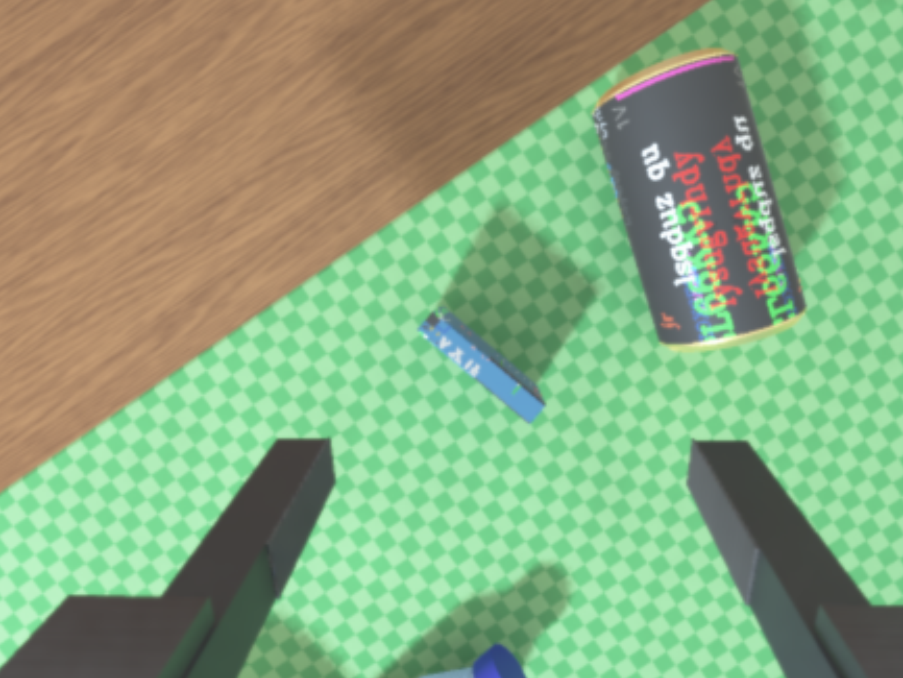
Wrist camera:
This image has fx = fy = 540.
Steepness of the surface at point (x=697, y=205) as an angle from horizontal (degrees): 20
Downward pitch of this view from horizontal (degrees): 82
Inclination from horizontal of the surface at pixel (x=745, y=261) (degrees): 1
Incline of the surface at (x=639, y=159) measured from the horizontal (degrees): 52
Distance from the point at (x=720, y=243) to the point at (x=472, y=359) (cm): 11.6
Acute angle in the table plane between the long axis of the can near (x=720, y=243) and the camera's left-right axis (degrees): 72
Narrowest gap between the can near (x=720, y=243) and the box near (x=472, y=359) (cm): 6.2
